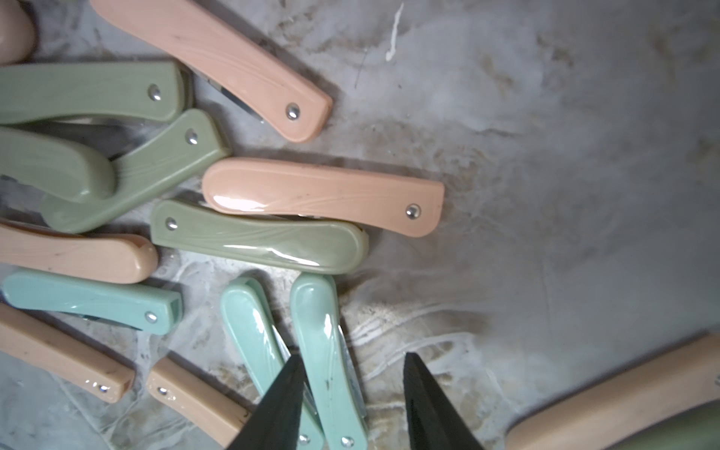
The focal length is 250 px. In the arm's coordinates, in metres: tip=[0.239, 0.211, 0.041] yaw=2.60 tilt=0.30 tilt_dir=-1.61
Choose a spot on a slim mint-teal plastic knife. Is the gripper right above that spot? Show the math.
Slim mint-teal plastic knife: pixel (146, 308)
Where the gripper would land: (364, 324)
Error right in the picture ≈ -0.106 m
Error up in the picture ≈ 0.006 m
Picture right, in the arm's axes = (cos(yaw), sin(yaw)) = (cos(2.60), sin(2.60)) = (-0.857, 0.516)
Picture up, in the arm's axes = (-sin(yaw), cos(yaw)) = (-0.516, -0.857)
Move = error right * picture right + error up * picture up = -0.106 * (-0.857, 0.516) + 0.006 * (-0.516, -0.857) = (0.088, -0.060) m
Target = tip + move = (0.239, 0.211) + (0.088, -0.060) = (0.327, 0.151) m
Length of the move = sqrt(0.088^2 + (-0.060)^2) = 0.107 m
Lined up (within 0.02 m)? 0.107 >= 0.02, so no
